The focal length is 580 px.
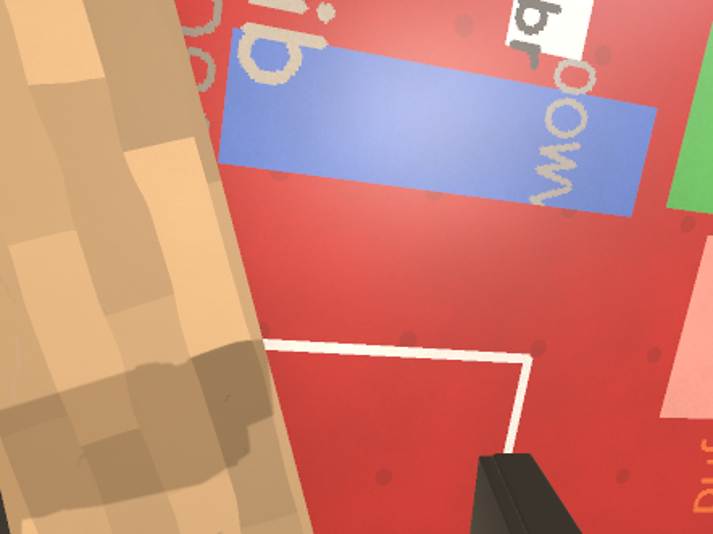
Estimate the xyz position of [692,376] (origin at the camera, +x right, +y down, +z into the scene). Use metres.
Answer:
(0.092, 0.030, 0.170)

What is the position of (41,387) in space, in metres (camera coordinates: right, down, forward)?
(-0.065, 0.025, 0.115)

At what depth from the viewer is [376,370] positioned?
0.458ft

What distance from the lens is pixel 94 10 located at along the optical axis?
10.3 cm

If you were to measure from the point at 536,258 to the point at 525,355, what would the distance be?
0.082 feet

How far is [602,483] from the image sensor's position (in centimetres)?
16.9

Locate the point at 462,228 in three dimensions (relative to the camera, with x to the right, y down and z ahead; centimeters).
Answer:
(2.4, -0.9, 13.8)

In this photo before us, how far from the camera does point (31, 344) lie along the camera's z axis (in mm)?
113

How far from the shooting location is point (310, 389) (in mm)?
136

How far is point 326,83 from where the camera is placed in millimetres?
121

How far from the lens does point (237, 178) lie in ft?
0.392

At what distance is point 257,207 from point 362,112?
0.100ft

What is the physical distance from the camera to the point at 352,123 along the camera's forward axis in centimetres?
12.4

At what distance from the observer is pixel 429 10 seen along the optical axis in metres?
0.124
